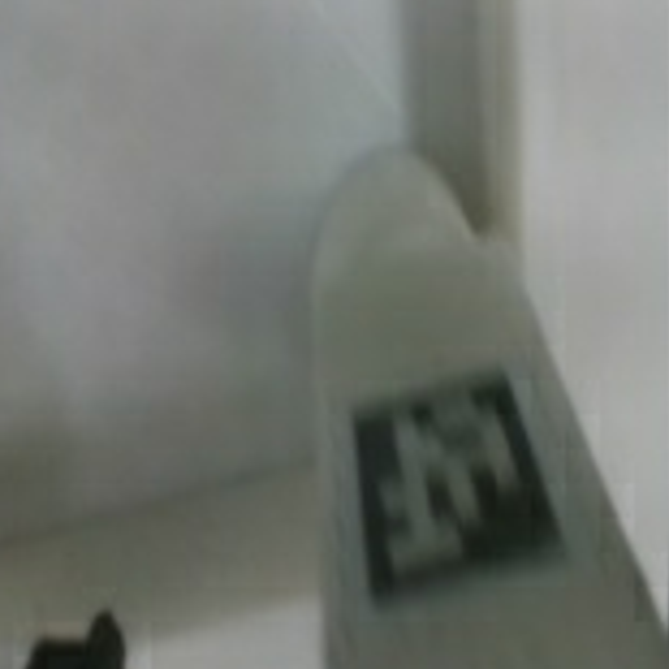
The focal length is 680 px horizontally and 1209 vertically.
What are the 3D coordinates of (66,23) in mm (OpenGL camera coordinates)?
(-46, 30, -120)

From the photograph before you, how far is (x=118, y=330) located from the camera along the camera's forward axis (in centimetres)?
13.2

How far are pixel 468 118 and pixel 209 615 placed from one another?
0.069 metres

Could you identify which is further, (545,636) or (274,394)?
(274,394)

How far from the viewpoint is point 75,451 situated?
13.7cm

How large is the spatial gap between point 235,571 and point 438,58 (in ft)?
0.212

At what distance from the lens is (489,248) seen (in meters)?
0.118

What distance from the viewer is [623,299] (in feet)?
0.362

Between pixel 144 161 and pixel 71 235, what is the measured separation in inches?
0.62

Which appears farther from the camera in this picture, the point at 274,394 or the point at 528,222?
the point at 274,394

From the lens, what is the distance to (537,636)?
0.062m

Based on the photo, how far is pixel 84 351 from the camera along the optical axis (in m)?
0.133

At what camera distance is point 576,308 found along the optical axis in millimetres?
110

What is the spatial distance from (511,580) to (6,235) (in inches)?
3.97

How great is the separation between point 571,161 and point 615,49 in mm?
11

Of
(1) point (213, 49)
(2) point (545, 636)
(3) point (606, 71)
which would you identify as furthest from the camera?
(1) point (213, 49)

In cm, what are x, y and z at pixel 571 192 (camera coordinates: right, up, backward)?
(3.7, 1.3, -10.5)

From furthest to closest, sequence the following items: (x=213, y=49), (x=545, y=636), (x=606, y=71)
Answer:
(x=213, y=49) > (x=606, y=71) > (x=545, y=636)

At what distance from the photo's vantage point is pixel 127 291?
0.429ft

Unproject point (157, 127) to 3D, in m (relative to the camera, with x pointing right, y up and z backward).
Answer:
(-0.032, 0.021, -0.124)

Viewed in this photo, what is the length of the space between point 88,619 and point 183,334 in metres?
0.033

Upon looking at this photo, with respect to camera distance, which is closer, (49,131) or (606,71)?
(606,71)

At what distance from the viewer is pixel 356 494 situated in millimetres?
78
